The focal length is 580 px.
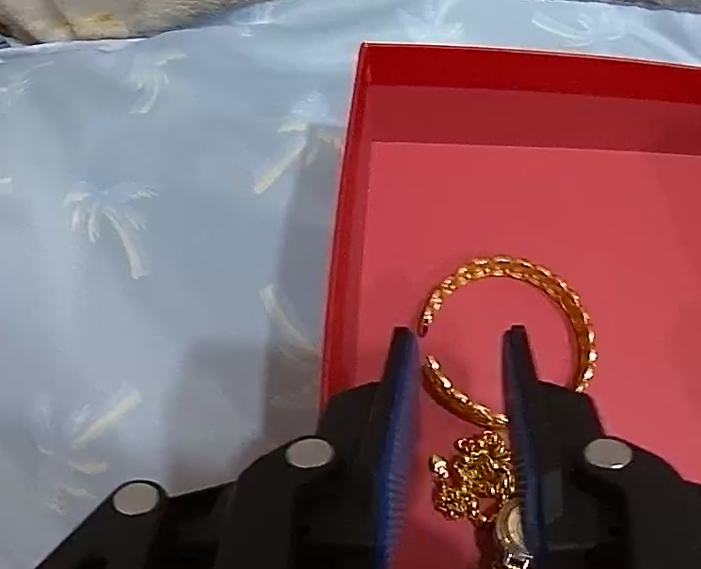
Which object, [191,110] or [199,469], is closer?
[199,469]

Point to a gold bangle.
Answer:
(534, 316)

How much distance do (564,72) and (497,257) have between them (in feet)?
0.236

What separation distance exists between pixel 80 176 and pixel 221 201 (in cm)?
6.8

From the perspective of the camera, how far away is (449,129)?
0.710 ft

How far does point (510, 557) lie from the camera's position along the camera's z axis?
139 mm

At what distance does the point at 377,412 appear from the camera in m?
0.096

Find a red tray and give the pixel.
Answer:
(346, 241)

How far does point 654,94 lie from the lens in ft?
0.624

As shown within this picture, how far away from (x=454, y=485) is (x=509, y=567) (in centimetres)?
3.0

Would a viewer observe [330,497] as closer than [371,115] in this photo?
Yes

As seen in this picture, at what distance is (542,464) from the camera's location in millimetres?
81

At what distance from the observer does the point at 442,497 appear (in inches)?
6.21

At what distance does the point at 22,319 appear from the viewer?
0.197 meters

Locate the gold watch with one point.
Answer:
(501, 561)

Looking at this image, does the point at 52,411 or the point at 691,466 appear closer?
the point at 691,466

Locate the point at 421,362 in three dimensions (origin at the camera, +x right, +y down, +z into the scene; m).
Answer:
(0.021, 0.025, 0.179)

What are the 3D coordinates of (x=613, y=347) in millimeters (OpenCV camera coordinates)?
(86, 23, 177)

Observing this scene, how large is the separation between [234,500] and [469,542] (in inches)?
3.91

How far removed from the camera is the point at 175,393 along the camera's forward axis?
184mm
